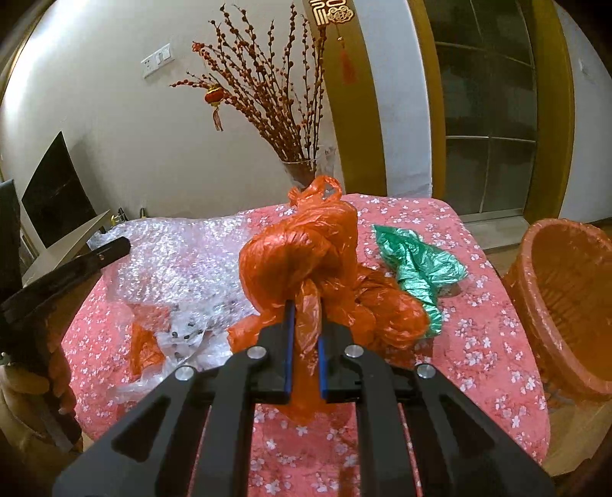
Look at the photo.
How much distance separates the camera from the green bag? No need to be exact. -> Estimated at 21 centimetres.
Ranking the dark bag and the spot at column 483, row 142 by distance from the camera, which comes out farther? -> No dark bag in view, so I can't say.
